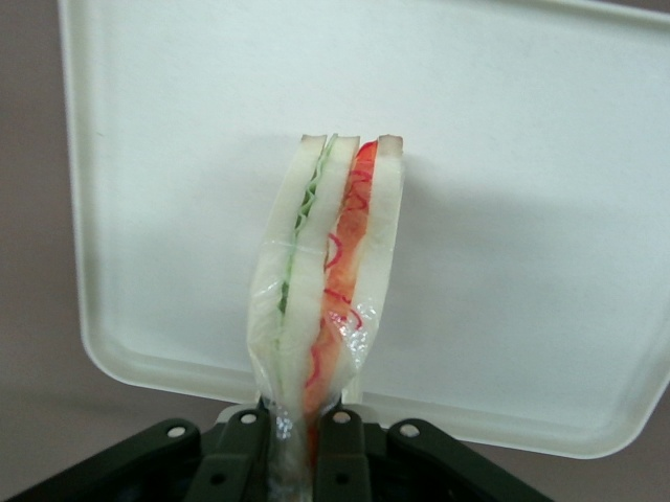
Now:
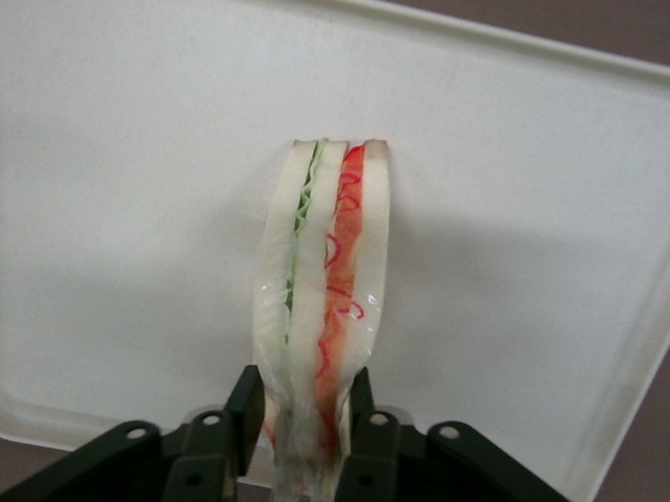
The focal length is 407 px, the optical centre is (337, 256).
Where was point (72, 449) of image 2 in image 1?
[179, 392]
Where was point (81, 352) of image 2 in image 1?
[185, 309]
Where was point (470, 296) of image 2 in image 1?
[537, 250]
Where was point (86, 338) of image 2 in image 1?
[190, 296]
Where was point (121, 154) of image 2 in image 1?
[224, 128]
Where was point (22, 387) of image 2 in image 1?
[134, 340]
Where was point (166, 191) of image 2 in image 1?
[264, 162]
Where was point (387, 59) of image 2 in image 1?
[470, 31]
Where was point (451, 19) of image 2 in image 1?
out of view
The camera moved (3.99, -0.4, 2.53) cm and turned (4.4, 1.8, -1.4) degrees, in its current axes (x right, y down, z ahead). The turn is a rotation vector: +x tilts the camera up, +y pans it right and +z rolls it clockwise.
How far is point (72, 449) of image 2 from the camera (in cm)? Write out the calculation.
Match in image 1: (179, 392)
Lens distortion: small
Without the rotation = (179, 392) rotated by (-4.4, -1.8, 1.4) degrees = (155, 426)
Parallax in x = 155 − 72 = 83 px
Pixels from centre = 155 − 337 = -182 px
Depth = (focal length × move right − pixels from centre × move ahead) ÷ parallax = (407 × 3.99 − (-182) × 2.53) ÷ 83 = (1623.93 − (-460.46)) ÷ 83 = 2084.39 ÷ 83 = 25.1 cm
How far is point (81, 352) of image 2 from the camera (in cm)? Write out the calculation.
Match in image 1: (185, 309)
Lens distortion: small
Without the rotation = (185, 309) rotated by (-4.4, -1.8, 1.4) degrees = (167, 338)
Parallax in x = 167 − 81 = 86 px
Pixels from centre = 167 − 337 = -170 px
Depth = (focal length × move right − pixels from centre × move ahead) ÷ parallax = (407 × 3.99 − (-170) × 2.53) ÷ 86 = (1623.93 − (-430.1)) ÷ 86 = 2054.03 ÷ 86 = 23.9 cm
